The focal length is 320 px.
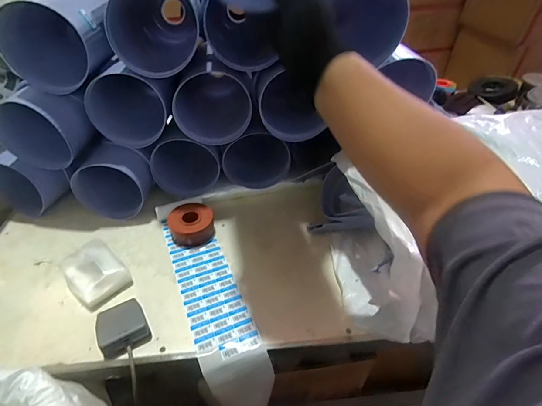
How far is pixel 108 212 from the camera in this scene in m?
0.772

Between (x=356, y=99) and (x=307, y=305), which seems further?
(x=307, y=305)

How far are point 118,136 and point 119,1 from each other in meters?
0.269

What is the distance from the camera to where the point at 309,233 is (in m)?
0.746

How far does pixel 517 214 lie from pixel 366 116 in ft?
0.479

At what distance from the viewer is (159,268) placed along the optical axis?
0.665m

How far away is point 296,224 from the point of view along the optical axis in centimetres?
77.7

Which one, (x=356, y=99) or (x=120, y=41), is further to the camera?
(x=120, y=41)

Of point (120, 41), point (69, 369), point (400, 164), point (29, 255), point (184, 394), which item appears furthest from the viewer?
point (184, 394)

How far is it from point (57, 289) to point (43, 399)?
0.251m

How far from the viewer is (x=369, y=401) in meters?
0.853

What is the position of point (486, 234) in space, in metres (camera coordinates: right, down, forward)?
(0.157, 0.023, 0.245)

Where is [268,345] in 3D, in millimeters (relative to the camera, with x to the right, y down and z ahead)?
(-5, 249, 562)

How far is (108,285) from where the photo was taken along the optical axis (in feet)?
1.953

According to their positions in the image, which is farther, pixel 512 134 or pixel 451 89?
pixel 451 89

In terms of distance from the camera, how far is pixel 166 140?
0.728 metres

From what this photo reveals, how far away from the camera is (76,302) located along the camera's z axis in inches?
23.78

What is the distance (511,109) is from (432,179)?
47.87 inches

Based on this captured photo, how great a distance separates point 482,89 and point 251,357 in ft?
4.457

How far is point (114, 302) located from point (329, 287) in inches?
16.40

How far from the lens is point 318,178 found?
0.814 meters

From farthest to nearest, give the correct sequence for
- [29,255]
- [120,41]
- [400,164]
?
[29,255], [120,41], [400,164]

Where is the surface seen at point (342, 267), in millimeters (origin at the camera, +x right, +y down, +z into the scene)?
(145, 133, 670)
